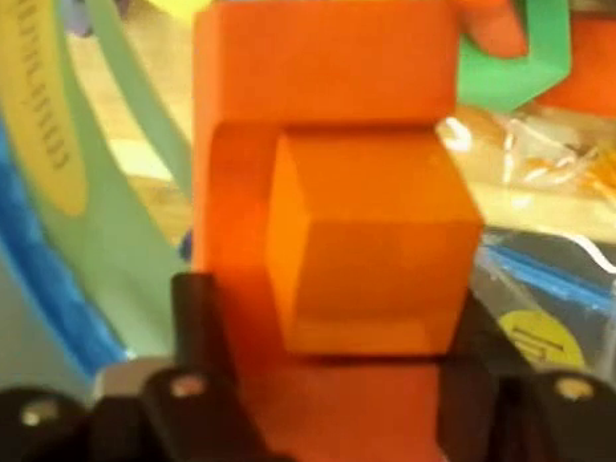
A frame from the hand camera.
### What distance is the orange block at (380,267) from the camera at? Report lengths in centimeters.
Roughly 14.0 cm from the viewpoint.

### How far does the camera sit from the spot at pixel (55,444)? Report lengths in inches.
The spot at pixel (55,444) sits about 4.3 in away.

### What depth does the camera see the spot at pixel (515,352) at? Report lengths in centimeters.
The depth is 14.6 cm.

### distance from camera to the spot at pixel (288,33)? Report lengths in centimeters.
About 14.6 cm from the camera.

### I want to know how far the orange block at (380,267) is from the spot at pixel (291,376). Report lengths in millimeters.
I get 23 mm.

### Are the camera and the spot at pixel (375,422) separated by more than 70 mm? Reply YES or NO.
YES

